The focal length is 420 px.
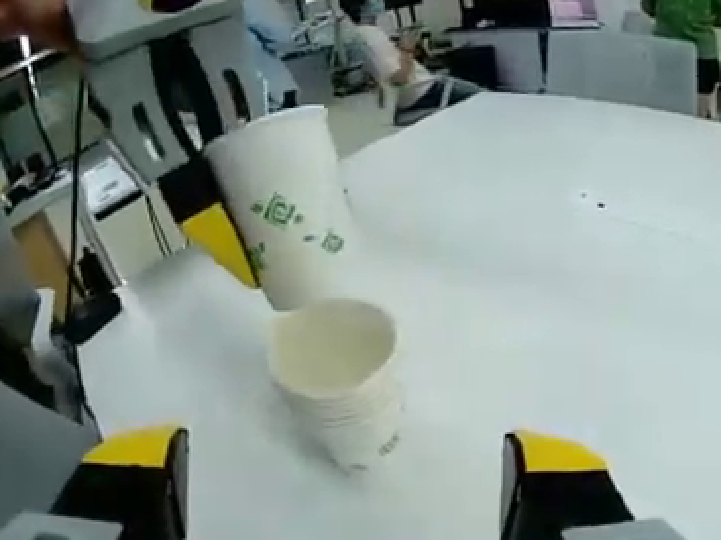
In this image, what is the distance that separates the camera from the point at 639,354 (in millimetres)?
285

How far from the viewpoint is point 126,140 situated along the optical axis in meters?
0.147

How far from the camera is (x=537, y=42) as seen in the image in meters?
3.352

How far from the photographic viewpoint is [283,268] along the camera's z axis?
0.183m

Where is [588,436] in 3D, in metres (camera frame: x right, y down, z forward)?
(0.160, 0.120, 0.244)

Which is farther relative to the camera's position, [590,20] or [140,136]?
[590,20]

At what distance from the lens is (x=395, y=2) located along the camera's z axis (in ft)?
12.086

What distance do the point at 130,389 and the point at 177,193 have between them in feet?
0.987

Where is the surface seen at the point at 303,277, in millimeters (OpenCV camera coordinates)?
(-26, 4, 186)

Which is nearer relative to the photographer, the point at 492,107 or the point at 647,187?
the point at 647,187

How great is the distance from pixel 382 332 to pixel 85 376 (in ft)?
1.239

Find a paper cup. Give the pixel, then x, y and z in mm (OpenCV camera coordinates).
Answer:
(285, 211), at (-32, -25, 174)

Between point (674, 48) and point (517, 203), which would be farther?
point (674, 48)

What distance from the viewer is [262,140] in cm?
16.3

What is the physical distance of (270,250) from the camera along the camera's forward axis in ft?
0.591

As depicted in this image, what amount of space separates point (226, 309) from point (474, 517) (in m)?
0.344

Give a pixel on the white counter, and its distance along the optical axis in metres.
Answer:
(635, 301), 0.334 metres

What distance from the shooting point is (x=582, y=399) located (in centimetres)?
27.0

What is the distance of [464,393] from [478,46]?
13.789ft
